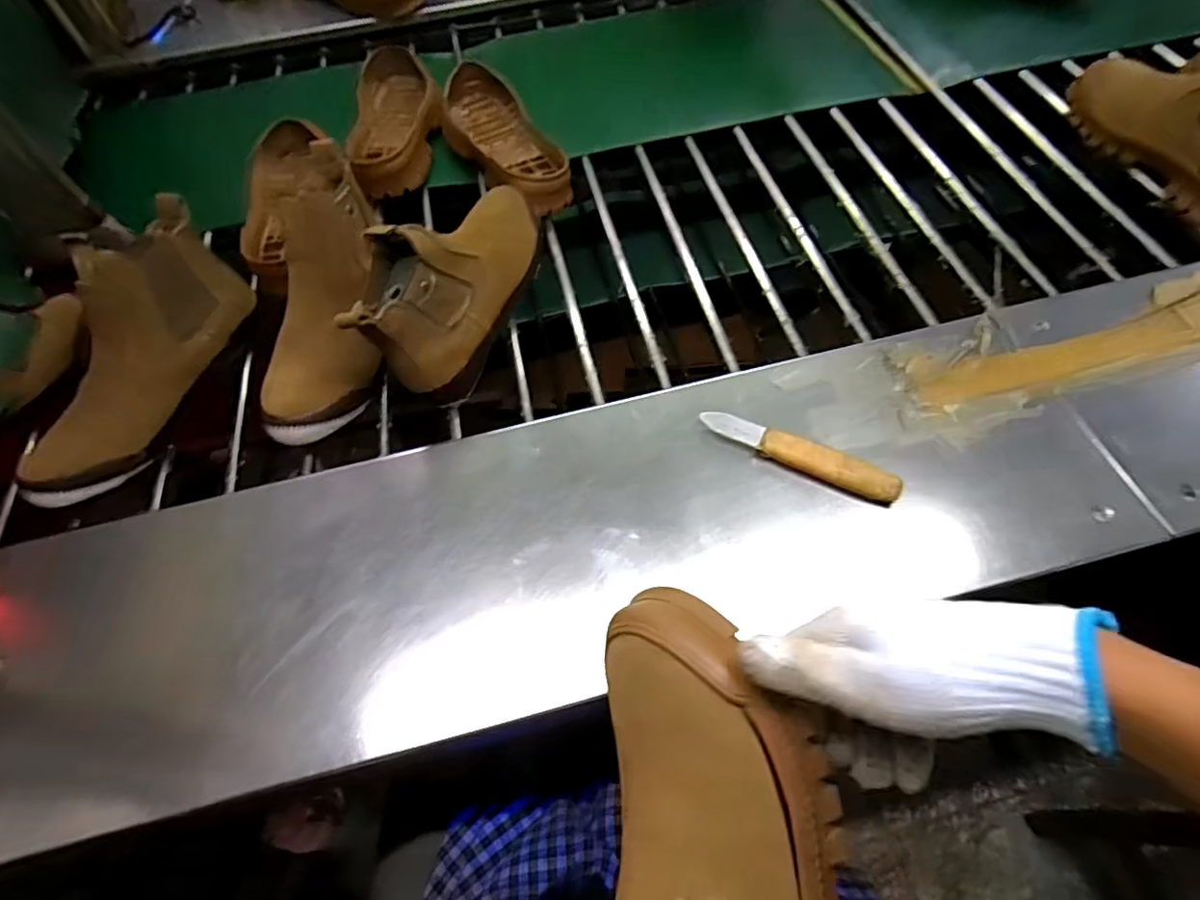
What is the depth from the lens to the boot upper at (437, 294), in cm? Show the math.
Edges: (510, 186), (406, 389)
True size across the view ≈ 22.1 cm
Apparent size = √((510 − 406)² + (389 − 186)²) = 228 px
Focal length ≈ 580 px
Depth = focal length × true size ÷ apparent size = 580 × 22.1 ÷ 228 = 56.2 cm
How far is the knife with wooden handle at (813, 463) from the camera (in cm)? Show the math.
Edges: (699, 415), (901, 495)
True size across the view ≈ 17.9 cm
Apparent size = √((901 − 699)² + (495 − 415)²) = 217 px
Depth = focal length × true size ÷ apparent size = 580 × 17.9 ÷ 217 = 47.8 cm
